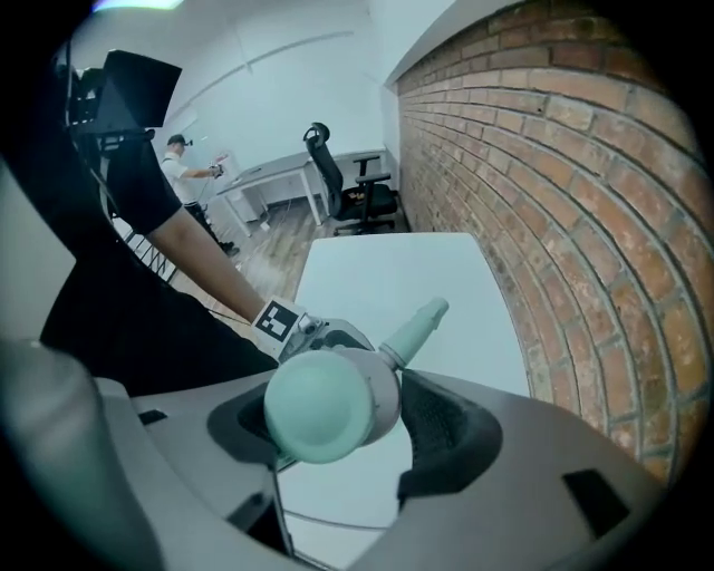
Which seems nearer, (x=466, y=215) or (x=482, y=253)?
(x=482, y=253)

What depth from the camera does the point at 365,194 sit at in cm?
110.8

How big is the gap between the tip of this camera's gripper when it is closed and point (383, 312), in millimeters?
320

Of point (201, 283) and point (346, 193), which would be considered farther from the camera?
point (346, 193)

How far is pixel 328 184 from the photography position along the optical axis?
45.74 inches

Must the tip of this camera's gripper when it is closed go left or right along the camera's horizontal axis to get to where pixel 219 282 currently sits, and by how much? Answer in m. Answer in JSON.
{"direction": "left", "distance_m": 0.233}

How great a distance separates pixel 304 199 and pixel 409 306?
8.607 ft

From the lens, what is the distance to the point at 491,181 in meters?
0.36

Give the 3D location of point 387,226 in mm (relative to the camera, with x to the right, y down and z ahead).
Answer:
(376, -678, 1729)

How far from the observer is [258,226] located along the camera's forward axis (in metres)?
2.25

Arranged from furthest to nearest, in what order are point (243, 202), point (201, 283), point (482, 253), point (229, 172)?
1. point (243, 202)
2. point (229, 172)
3. point (482, 253)
4. point (201, 283)

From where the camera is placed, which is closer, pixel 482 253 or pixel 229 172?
pixel 482 253

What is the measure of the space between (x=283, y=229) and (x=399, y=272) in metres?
2.06

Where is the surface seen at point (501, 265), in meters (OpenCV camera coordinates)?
(0.418, -0.067, 0.381)

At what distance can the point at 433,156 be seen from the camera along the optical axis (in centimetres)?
75.1

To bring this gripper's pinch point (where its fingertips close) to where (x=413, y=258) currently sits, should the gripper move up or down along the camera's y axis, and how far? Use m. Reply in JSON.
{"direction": "up", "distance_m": 0.151}

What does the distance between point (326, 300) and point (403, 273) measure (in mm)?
232

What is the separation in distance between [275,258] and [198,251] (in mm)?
1689

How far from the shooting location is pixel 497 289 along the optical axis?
39.2cm

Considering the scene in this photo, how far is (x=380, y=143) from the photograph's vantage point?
1489 mm

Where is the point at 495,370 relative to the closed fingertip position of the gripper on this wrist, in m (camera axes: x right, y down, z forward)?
(0.326, 0.128, 0.180)

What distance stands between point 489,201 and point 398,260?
344mm

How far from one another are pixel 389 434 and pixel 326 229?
1.97 metres

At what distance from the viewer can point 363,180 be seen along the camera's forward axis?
3.271 ft

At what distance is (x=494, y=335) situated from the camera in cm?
33.0

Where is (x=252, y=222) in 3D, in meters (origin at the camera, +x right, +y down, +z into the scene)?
(-1.607, -1.085, 2.372)

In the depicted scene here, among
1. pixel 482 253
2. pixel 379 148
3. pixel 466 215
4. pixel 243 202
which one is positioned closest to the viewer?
pixel 482 253
